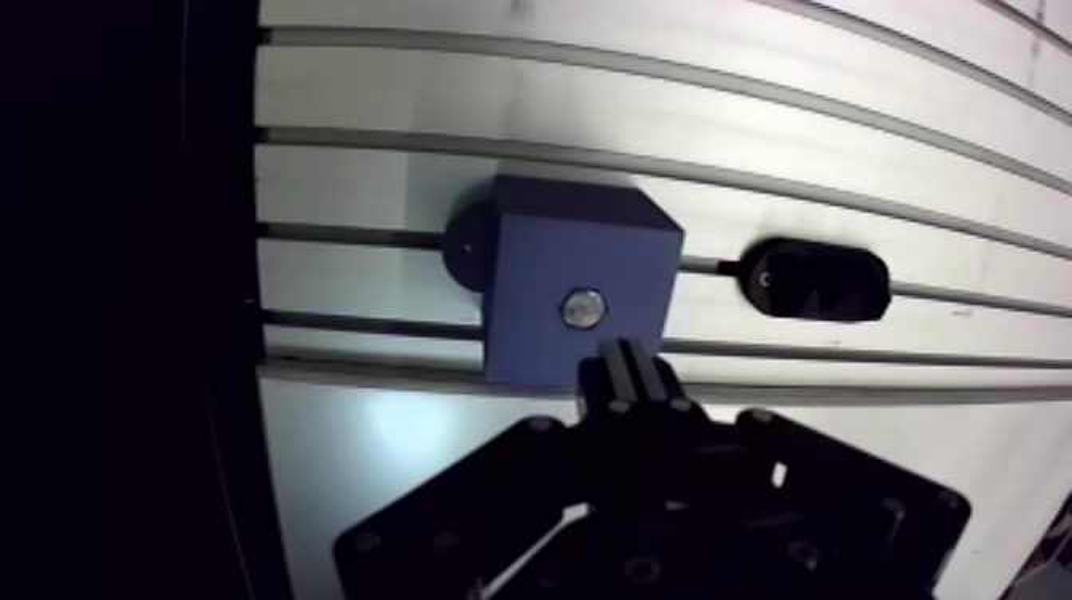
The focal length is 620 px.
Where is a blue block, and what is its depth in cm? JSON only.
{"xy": [589, 238], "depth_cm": 23.8}
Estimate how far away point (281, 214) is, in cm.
29.4
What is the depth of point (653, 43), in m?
0.272
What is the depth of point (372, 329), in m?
0.329
